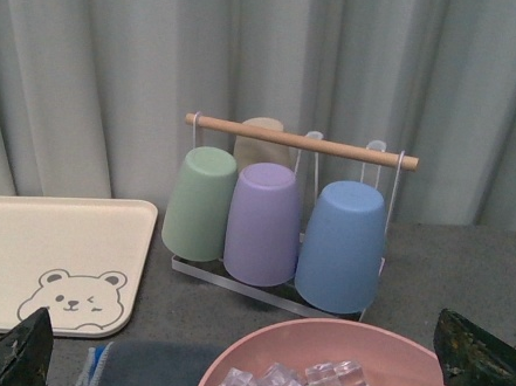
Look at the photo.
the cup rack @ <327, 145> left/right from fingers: 124 mm to the right
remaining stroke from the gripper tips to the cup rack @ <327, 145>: 372 mm
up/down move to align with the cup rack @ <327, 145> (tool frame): 106 mm down
